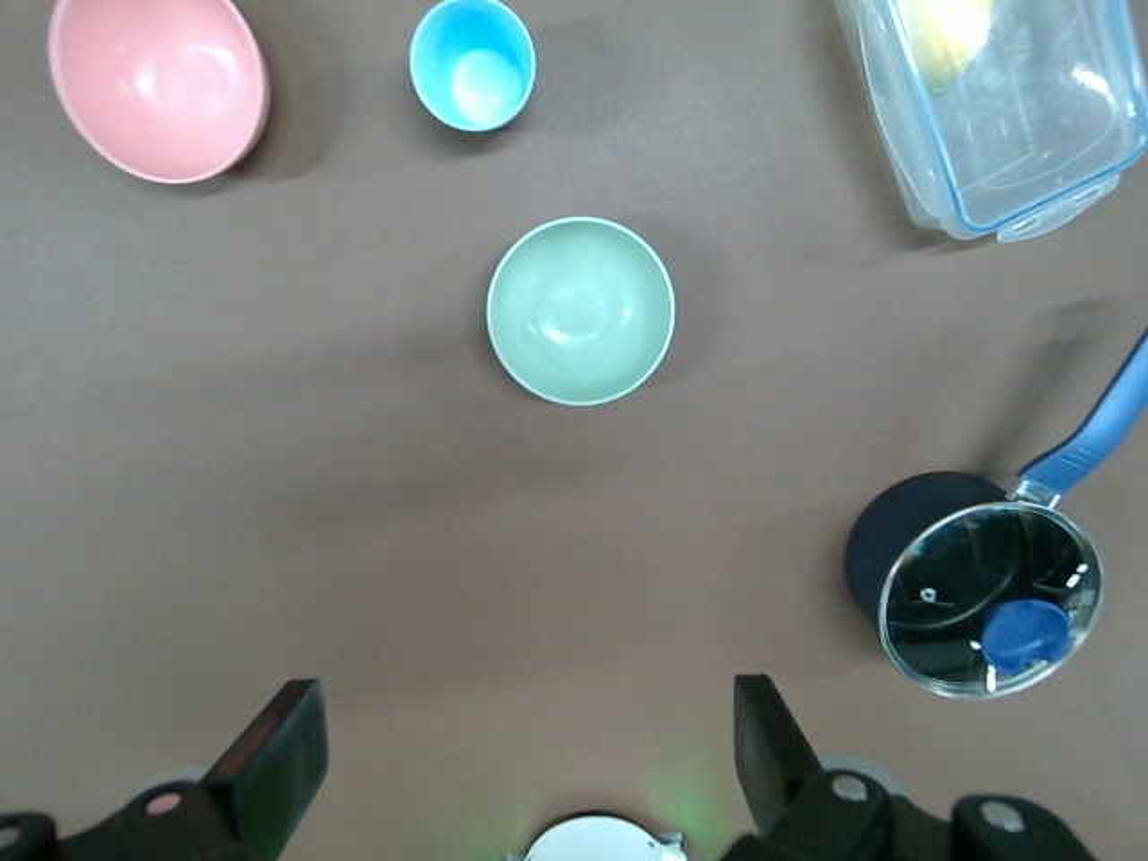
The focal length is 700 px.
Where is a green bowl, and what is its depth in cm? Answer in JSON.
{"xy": [580, 304], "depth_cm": 54.7}
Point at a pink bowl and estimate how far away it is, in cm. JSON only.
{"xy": [162, 79], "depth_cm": 48.3}
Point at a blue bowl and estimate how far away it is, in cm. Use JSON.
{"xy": [472, 49], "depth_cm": 48.1}
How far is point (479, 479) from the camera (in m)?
0.59
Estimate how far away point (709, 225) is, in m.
0.53
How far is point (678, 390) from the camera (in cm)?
57.0
